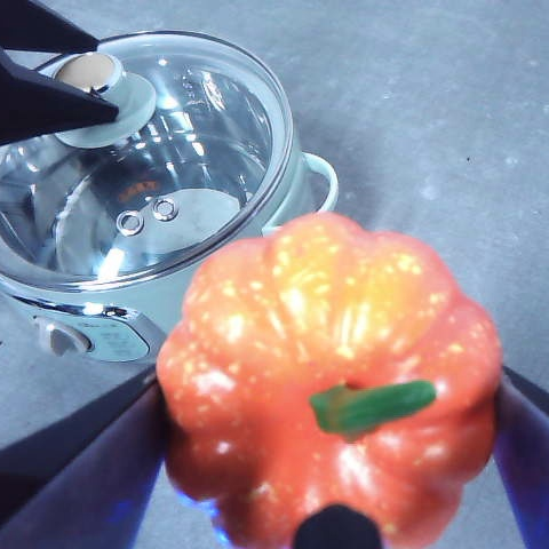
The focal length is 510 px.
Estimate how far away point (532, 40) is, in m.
0.60
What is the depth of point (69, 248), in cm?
44.8
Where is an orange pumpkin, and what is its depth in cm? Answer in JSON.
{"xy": [326, 390], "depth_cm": 9.6}
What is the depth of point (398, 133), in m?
0.54
